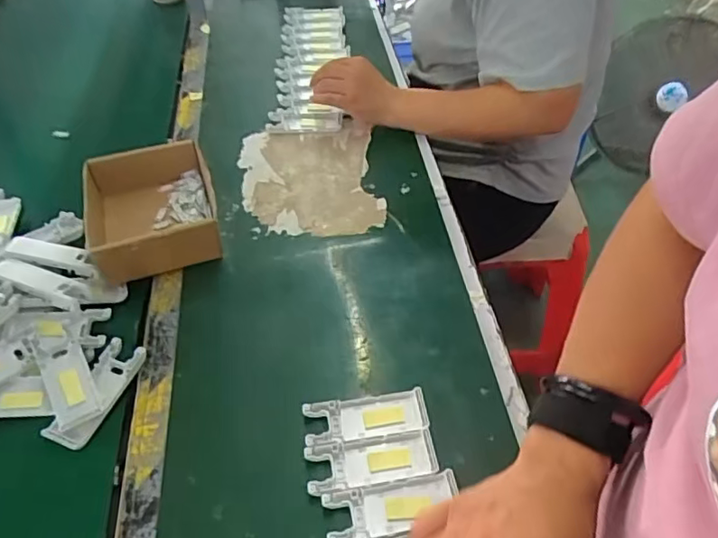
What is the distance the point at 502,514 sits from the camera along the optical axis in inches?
13.78

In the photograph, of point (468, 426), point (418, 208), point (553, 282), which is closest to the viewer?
point (468, 426)

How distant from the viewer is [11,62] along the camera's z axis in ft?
5.296

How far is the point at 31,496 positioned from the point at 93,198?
32.4 centimetres

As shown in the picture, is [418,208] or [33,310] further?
[418,208]

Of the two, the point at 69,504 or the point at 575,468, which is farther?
the point at 69,504

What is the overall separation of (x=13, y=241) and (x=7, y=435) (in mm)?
221

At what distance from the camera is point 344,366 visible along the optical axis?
55.0cm

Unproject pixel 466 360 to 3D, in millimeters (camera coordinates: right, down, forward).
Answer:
(102, 87, 544)

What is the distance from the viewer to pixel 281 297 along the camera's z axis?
0.610 metres

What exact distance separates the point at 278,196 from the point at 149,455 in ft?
1.157

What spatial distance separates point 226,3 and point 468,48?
0.616 metres

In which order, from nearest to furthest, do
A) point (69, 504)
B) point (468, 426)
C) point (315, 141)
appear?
1. point (468, 426)
2. point (69, 504)
3. point (315, 141)

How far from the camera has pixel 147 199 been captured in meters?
0.724

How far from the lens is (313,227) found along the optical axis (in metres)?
0.684

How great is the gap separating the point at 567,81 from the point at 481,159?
0.211m

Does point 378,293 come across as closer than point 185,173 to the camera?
Yes

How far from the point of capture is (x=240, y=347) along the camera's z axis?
56.6cm

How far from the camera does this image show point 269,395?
53.1cm

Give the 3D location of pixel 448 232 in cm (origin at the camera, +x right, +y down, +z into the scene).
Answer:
(10.5, -4.3, 67.5)

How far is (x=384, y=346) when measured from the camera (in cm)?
55.9

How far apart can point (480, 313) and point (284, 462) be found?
24.6 cm

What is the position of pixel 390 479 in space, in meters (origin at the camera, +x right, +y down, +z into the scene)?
(0.026, 0.171, 0.466)
